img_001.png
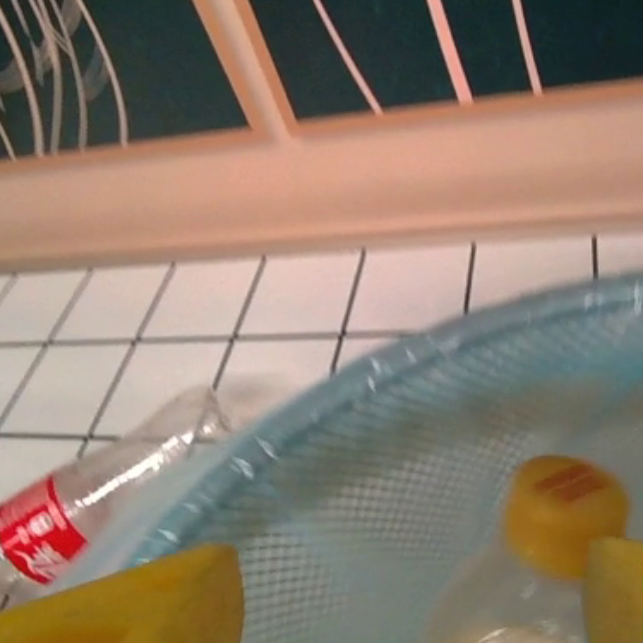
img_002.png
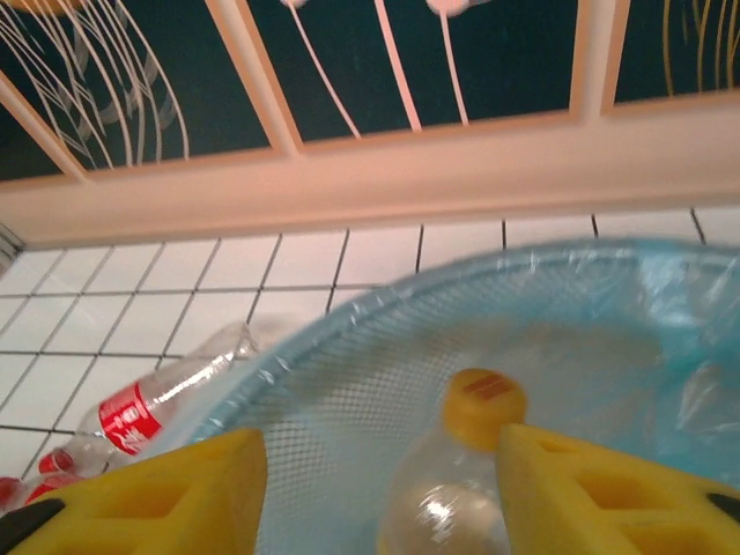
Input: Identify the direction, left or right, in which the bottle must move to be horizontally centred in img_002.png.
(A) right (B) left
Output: A
